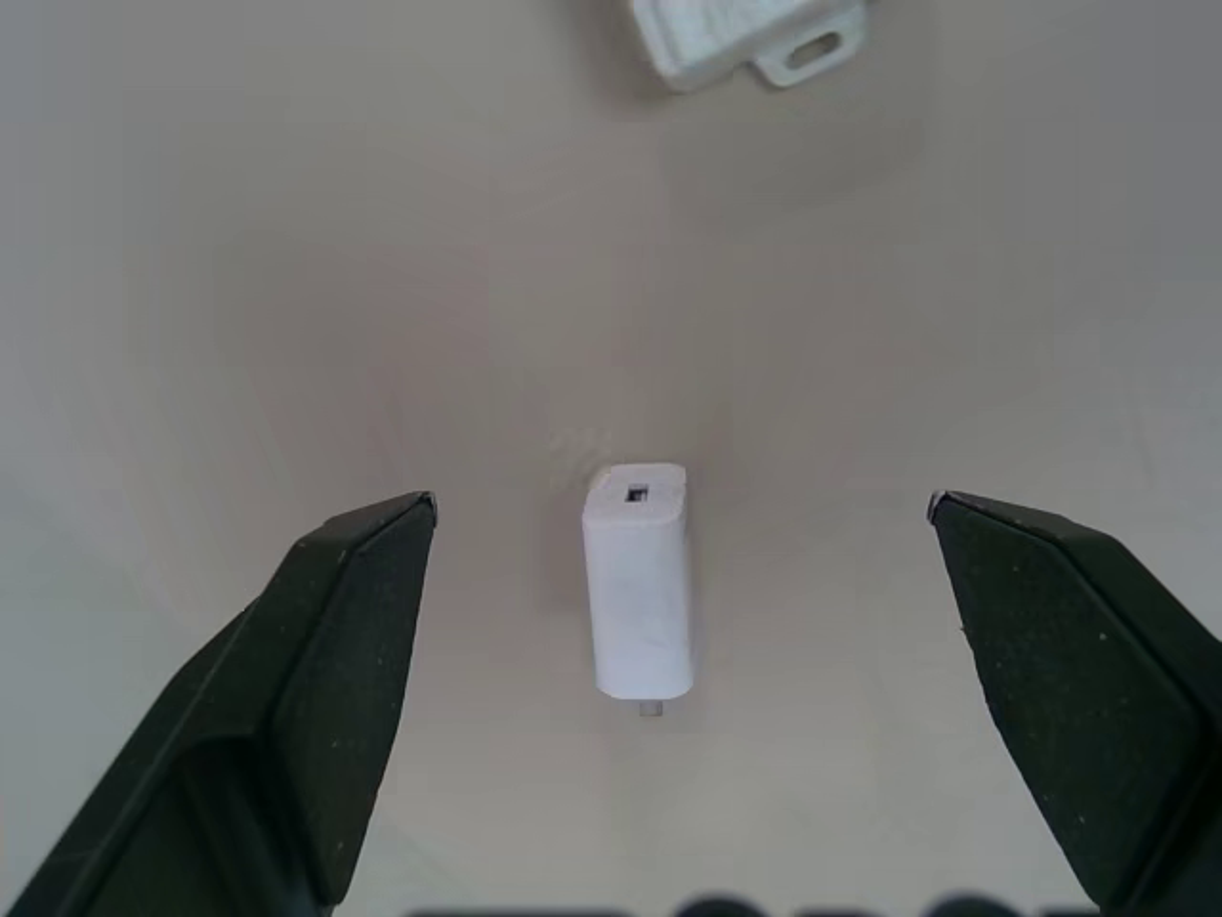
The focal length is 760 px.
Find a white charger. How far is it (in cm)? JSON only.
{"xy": [634, 520], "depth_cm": 16.5}
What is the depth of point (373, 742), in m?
0.078
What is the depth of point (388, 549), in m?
0.085
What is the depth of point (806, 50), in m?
0.138
